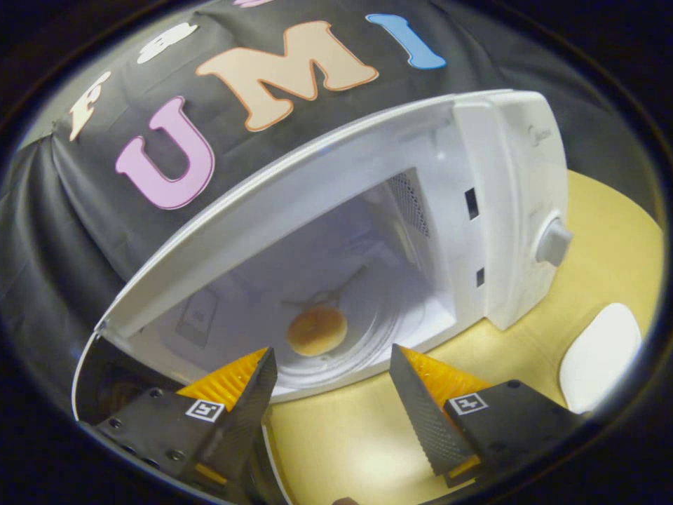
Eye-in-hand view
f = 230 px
Looking through the camera, the surface at (342, 231) is about 38cm away.
Depth comparison of the surface at (370, 284) and the surface at (235, 416): the farther is the surface at (370, 284).
Comparing the surface at (413, 228) with the surface at (412, 251), the nearer to the camera is the surface at (413, 228).
The surface at (462, 249) and the surface at (370, 165) differ in depth, and the closer of them is the surface at (370, 165).
The surface at (370, 165) lies at a distance from the surface at (342, 231) of about 28cm.
In the real scene, the surface at (370, 284) and the surface at (462, 249) are separated by 16cm, point to point.
